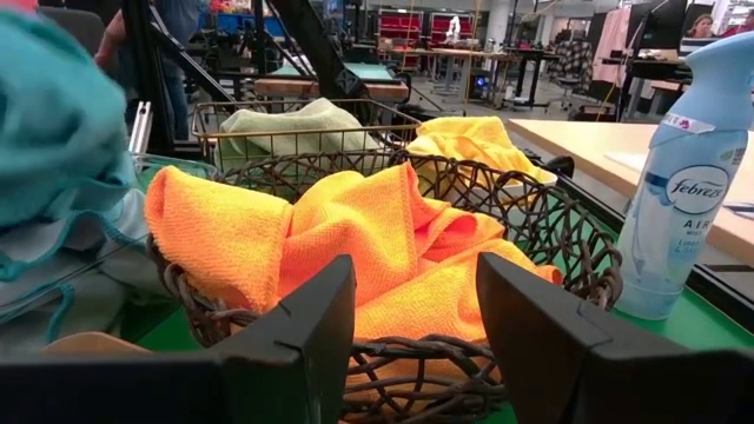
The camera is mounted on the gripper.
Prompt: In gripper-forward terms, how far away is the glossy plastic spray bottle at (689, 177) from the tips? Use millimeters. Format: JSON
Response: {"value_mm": 197}

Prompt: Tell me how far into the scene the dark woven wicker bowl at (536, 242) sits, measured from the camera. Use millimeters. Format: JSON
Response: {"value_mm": 341}

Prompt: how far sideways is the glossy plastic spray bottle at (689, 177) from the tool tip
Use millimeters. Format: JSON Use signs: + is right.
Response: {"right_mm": 240}

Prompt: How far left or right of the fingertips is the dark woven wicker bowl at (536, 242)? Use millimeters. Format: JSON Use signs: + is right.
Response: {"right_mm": 134}

